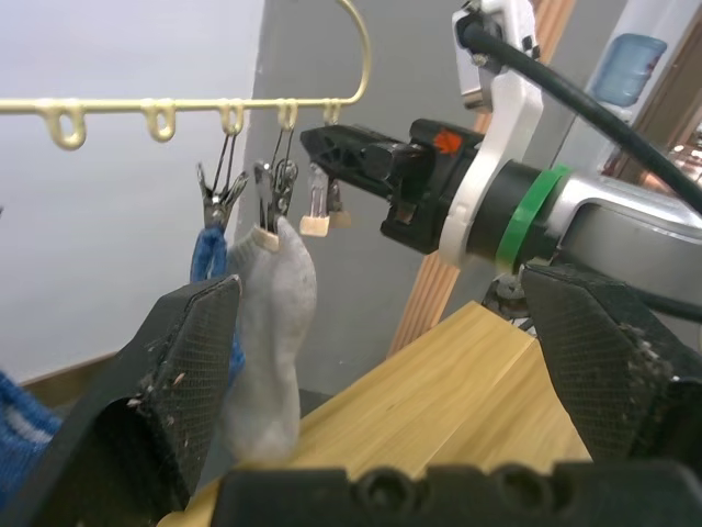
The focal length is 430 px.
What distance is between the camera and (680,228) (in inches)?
5.92

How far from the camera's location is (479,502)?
0.169ft

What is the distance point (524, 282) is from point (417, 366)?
36.5cm

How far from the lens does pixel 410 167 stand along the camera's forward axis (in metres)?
0.20

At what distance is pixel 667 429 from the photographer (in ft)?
0.20

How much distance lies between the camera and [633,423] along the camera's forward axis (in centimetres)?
6.6

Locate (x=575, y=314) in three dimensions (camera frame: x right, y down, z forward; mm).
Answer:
(43, 11, 81)

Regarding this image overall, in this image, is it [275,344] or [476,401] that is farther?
[476,401]

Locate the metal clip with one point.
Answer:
(319, 209)

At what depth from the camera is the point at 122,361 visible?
0.07 meters

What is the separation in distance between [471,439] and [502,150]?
0.30m

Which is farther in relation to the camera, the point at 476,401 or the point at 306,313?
the point at 476,401

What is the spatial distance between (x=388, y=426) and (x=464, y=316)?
231 mm

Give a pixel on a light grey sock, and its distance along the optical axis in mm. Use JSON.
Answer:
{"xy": [270, 328], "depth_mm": 245}

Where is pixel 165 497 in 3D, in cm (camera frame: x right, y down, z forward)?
(-3.0, 3.9, 6.9)

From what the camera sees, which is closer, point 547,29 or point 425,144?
point 425,144

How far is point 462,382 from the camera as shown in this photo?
0.45m

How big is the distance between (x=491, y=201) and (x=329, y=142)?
0.09m

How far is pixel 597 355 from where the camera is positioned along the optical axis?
0.243 feet
